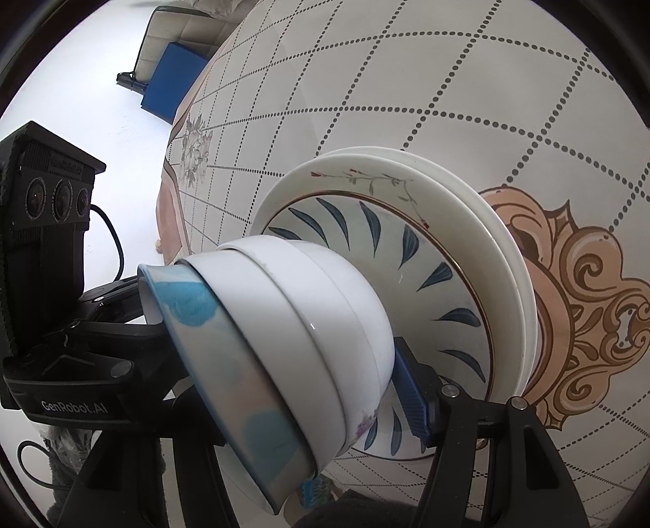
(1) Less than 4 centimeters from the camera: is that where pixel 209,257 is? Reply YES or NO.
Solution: NO
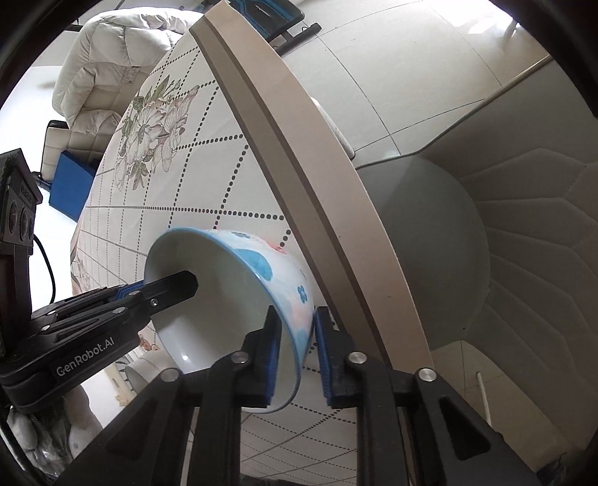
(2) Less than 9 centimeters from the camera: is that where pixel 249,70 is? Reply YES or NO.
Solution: NO
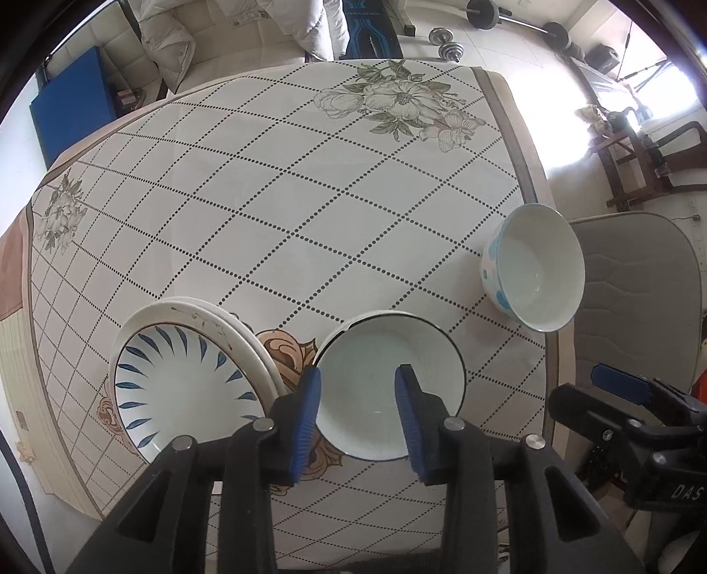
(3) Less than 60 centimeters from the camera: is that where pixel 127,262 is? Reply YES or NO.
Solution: YES
